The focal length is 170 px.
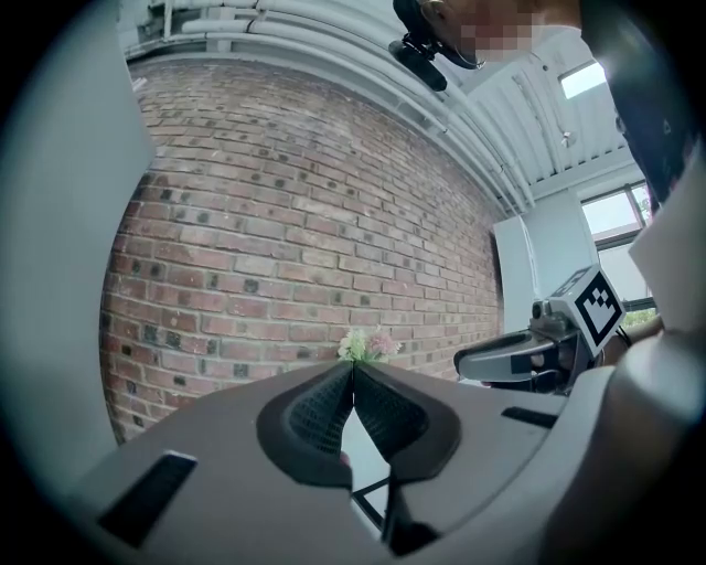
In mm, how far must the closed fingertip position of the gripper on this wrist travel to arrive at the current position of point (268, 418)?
77

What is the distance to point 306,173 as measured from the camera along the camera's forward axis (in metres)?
0.549

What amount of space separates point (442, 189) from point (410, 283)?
0.814 meters

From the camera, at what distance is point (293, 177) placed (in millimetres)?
525

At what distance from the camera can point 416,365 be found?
2.166 ft

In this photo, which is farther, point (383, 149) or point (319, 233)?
point (383, 149)

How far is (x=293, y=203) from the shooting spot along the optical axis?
0.515 meters

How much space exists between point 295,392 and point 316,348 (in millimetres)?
460

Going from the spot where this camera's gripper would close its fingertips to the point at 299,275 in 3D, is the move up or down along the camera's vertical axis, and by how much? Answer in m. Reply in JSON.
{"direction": "up", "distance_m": 0.067}

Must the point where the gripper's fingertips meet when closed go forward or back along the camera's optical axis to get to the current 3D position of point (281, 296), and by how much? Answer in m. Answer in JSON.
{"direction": "forward", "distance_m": 0.351}

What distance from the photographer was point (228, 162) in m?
0.422

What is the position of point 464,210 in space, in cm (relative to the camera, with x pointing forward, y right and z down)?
(113.2, 88.7, -55.5)

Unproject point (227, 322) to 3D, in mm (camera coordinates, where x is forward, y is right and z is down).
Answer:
(381, -338, 116)

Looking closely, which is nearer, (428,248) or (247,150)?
(247,150)

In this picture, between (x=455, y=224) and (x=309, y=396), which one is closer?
(x=309, y=396)

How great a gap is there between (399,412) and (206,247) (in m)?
0.556

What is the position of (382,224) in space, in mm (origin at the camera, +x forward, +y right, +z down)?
(677, 121, -233)

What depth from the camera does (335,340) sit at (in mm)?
515

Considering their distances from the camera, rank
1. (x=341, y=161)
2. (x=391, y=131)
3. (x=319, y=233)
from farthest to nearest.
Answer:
(x=391, y=131)
(x=341, y=161)
(x=319, y=233)

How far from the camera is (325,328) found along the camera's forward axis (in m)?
0.507

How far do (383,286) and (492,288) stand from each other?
1.198 m

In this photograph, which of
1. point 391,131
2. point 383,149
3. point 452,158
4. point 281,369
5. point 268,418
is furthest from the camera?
point 452,158

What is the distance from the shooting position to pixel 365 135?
2.438ft

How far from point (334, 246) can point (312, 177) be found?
0.286 meters

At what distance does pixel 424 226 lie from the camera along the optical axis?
816mm

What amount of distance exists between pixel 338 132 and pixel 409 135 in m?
0.686

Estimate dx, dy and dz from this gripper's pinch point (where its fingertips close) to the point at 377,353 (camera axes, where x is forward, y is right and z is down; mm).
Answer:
(311, 57, 144)
